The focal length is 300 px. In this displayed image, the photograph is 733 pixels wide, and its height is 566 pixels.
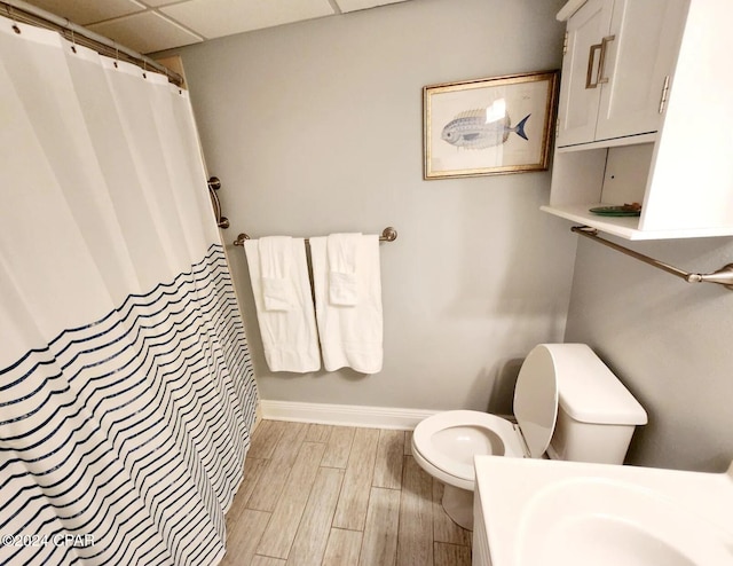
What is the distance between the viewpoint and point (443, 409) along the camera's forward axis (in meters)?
1.72

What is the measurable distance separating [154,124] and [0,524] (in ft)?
3.80

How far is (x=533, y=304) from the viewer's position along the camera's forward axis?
56.7 inches

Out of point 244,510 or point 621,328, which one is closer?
point 621,328

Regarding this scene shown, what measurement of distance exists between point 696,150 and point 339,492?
67.7 inches

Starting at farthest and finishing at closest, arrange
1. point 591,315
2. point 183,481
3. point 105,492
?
point 591,315, point 183,481, point 105,492

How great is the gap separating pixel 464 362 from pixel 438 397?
26cm

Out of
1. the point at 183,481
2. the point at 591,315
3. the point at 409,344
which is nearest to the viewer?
the point at 183,481

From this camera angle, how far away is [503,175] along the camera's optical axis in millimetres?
1280

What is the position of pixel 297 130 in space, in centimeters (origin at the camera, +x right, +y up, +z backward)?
(-31, 68, -136)

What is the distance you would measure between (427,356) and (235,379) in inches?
38.7

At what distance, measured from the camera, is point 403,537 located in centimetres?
127

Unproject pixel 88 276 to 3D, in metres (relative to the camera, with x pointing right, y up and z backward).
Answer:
(-0.73, 0.02, -0.80)

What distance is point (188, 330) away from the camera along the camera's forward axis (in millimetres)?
1172

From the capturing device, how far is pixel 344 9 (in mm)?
1165

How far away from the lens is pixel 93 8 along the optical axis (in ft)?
3.28

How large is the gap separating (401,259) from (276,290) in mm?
631

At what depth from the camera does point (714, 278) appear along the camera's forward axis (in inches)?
25.7

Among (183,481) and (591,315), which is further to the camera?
(591,315)

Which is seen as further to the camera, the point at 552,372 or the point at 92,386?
the point at 552,372

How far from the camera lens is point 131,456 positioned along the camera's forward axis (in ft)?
2.90

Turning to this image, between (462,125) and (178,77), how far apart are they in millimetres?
1221

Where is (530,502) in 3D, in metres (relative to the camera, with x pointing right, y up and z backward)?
(0.35, -0.46, -0.64)
